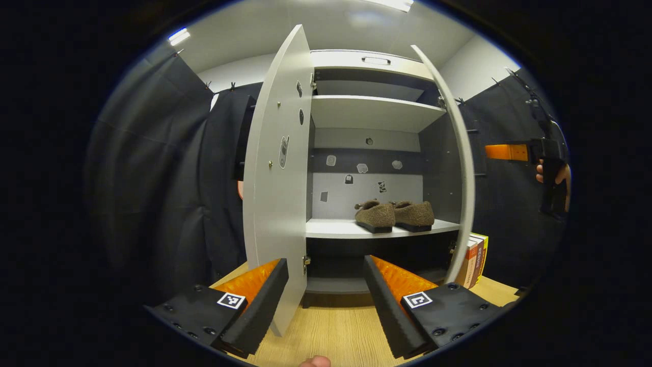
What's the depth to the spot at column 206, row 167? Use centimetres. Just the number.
85.3
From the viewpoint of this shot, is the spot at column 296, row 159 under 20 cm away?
no
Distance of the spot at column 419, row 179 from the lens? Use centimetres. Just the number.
75.2
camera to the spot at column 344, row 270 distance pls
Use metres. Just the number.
0.601
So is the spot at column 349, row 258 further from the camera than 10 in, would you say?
yes
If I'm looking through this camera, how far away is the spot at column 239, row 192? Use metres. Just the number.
0.964
